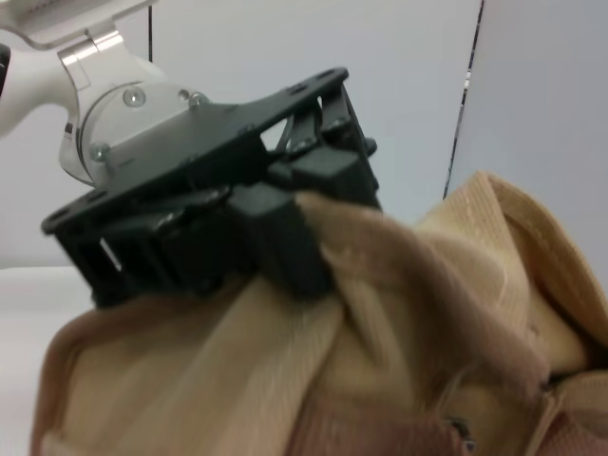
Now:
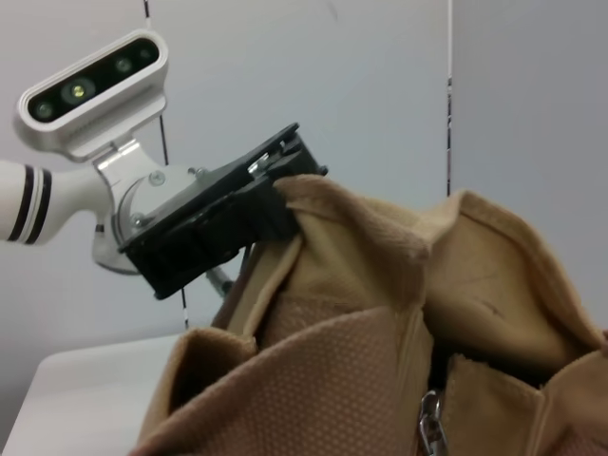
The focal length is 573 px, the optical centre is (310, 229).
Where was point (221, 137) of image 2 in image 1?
[219, 54]
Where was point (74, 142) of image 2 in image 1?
[34, 23]
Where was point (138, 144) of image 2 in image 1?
[120, 39]
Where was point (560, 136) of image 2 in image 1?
[594, 107]
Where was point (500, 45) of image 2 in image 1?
out of view
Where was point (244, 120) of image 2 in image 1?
[247, 38]
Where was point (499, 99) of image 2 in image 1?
[531, 56]
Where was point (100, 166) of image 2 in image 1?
[65, 61]
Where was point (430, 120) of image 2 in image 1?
[451, 69]
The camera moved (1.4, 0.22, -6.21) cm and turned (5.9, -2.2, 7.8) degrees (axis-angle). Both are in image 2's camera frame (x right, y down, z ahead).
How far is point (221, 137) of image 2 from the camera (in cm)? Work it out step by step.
Match in image 1: (219, 54)
Lens distortion: small
With the camera's turn undone = (219, 54) rotated by (-5.9, 2.2, -7.8) degrees = (225, 129)
Shift in y = 129 − 137 = -8 px, too small to triangulate
Depth by eye ≈ 75.3 cm
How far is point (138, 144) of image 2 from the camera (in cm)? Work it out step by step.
Match in image 1: (120, 39)
Lens distortion: small
With the camera's turn undone = (120, 39) rotated by (-5.9, 2.2, -7.8) degrees = (130, 129)
Shift in y = 129 − 144 = -15 px
Pixels from centre = 129 − 229 = -100 px
Depth = (focal length × move down − pixels from centre × move ahead) ÷ shift = (573 × 0.22 − (-100) × (-6.21)) ÷ (-15) = (126.06 − 621) ÷ (-15) = -494.94 ÷ (-15) = 33.0 cm
